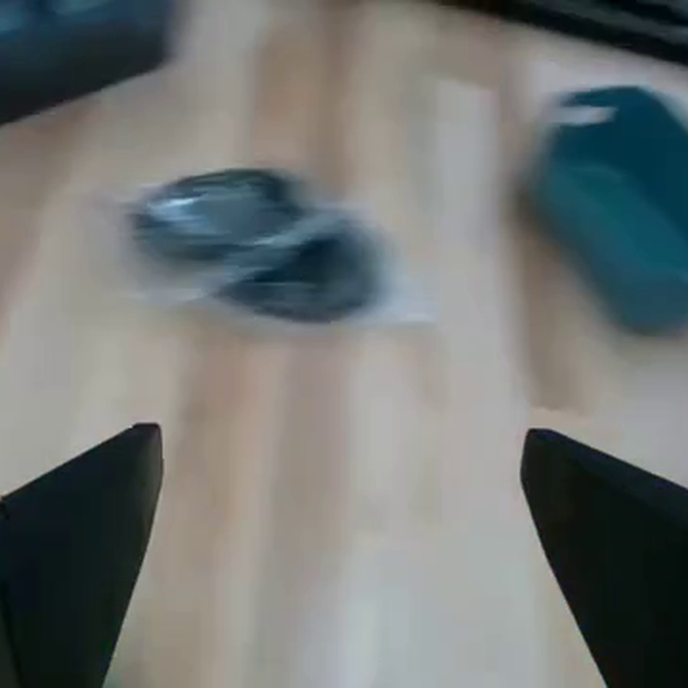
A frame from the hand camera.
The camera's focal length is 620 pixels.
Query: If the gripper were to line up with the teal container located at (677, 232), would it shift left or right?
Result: Right.
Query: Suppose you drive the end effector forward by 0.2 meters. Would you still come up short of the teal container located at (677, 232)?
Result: Yes.
